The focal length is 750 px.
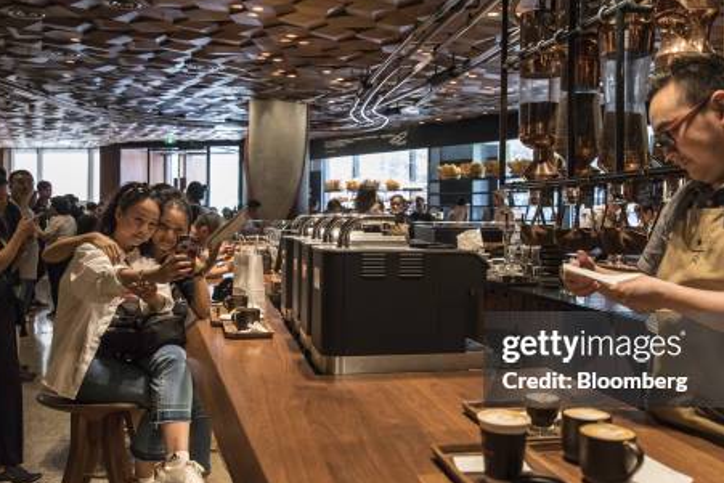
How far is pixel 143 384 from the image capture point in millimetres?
2648

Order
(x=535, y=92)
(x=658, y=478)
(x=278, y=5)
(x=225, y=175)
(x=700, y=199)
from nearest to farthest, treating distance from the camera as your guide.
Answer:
(x=658, y=478)
(x=700, y=199)
(x=535, y=92)
(x=278, y=5)
(x=225, y=175)

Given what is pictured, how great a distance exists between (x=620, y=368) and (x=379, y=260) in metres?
0.64

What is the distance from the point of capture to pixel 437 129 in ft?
51.3

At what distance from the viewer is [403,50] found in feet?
27.1

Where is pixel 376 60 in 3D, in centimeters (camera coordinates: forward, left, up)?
(938, -18, 226)

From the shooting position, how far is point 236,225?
7.98ft

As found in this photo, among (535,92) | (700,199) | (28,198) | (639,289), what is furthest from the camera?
(28,198)

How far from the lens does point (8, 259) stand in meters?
3.58

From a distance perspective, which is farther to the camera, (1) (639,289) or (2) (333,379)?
(2) (333,379)

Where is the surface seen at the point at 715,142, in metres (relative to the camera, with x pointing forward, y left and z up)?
(1.52, -0.73, 0.21)

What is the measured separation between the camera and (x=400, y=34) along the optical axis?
26.0ft

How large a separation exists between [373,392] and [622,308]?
223cm

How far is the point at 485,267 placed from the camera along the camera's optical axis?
1894 mm

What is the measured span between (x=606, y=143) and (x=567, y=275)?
1.04 m

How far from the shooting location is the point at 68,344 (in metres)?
2.57

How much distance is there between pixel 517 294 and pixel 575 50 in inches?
87.7

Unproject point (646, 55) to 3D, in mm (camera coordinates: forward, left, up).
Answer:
(2412, -925, 606)

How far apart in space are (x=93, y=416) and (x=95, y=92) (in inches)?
422

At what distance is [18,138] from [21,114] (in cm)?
631

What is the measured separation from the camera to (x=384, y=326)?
1850 mm

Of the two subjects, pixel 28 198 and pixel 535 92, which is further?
pixel 28 198

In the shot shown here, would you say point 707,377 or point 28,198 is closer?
point 707,377
